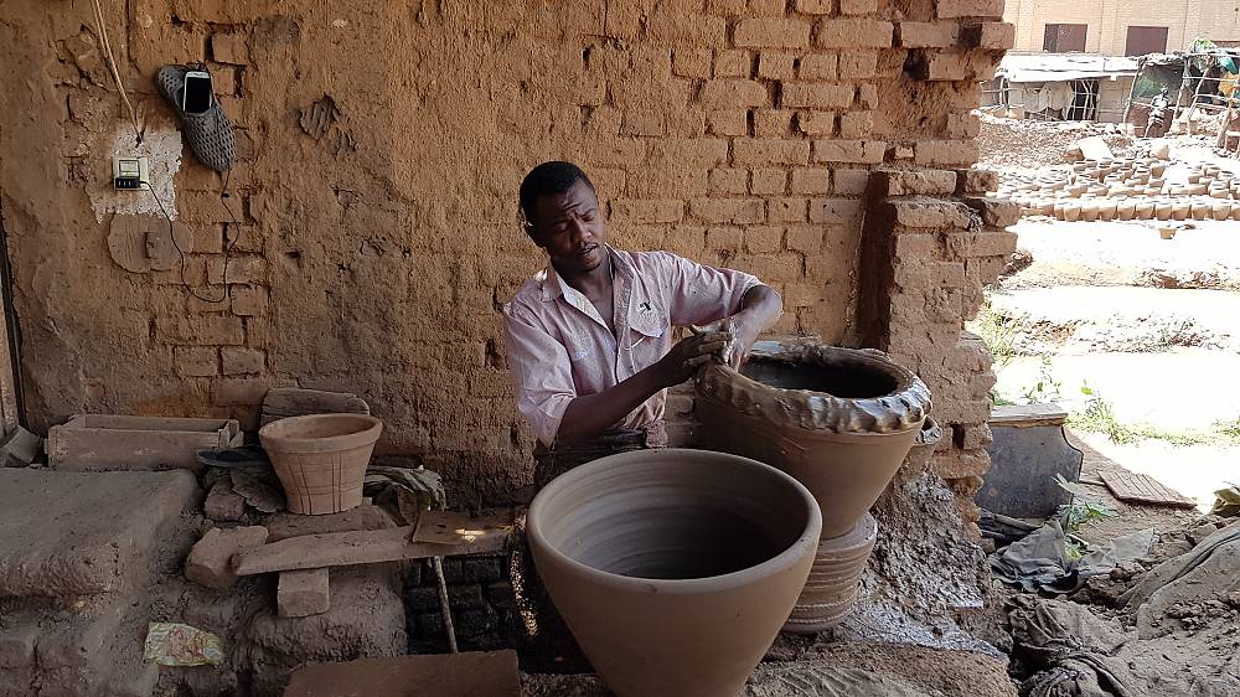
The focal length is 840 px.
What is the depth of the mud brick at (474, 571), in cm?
344.9
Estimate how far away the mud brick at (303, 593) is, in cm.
264.5
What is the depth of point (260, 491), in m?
3.025
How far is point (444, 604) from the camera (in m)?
2.908
